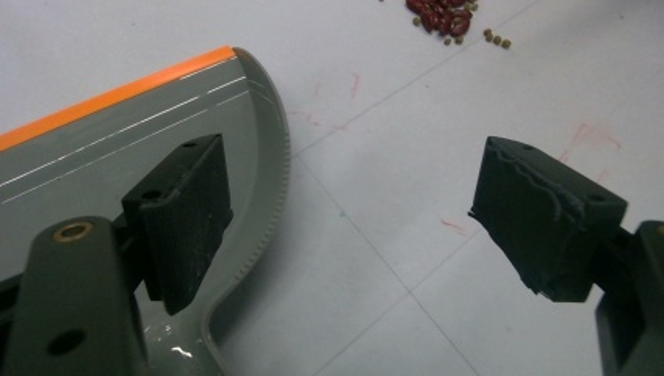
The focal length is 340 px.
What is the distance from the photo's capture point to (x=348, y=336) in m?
0.146

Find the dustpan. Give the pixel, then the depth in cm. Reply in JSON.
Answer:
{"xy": [118, 132], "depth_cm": 18.2}

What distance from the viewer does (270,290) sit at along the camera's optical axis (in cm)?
15.3

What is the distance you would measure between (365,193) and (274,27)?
0.421 ft

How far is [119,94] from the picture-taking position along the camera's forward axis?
0.190 metres

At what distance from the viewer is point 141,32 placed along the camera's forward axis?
0.212 meters

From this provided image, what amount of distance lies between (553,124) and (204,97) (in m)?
0.201

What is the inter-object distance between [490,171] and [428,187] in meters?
0.079

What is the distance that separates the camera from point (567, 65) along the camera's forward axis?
8.42 inches

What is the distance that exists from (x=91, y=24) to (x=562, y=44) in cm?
30.6

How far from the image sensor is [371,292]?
0.154m

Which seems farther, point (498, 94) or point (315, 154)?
point (498, 94)

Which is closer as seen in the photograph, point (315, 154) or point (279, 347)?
point (279, 347)

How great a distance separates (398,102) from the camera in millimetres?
196

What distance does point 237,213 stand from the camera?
166mm

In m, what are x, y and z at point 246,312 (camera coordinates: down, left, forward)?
(0.055, 0.037, 0.148)

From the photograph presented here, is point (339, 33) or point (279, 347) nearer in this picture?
point (279, 347)

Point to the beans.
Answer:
(442,14)

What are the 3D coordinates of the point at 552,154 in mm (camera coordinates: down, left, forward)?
(-18, -123, 187)
